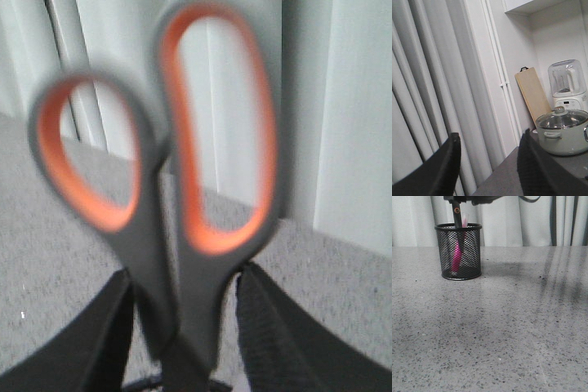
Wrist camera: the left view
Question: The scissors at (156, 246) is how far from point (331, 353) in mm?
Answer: About 50 millimeters, straight-line.

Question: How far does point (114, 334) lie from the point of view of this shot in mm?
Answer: Point (114, 334) sits about 94 millimeters away.

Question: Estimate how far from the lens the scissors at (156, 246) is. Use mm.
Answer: Somewhere near 107 millimeters.

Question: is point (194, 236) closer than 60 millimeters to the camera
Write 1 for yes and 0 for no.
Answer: 0

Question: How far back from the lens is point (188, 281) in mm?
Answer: Roughly 112 millimeters from the viewpoint.

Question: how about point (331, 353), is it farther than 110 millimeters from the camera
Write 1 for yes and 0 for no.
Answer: 0

